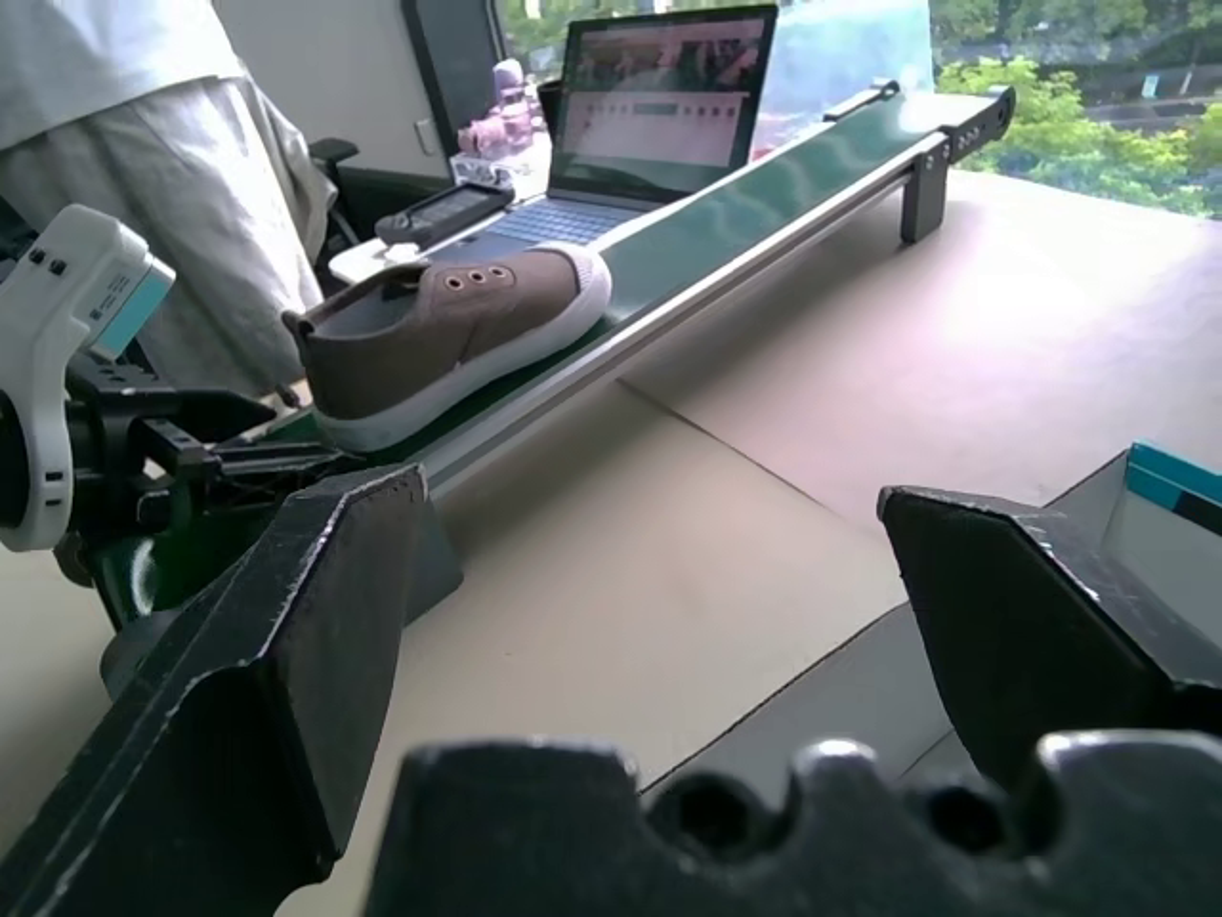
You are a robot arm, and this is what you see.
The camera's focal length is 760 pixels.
the shoe located at x=449, y=325 width (cm) ... 6.3
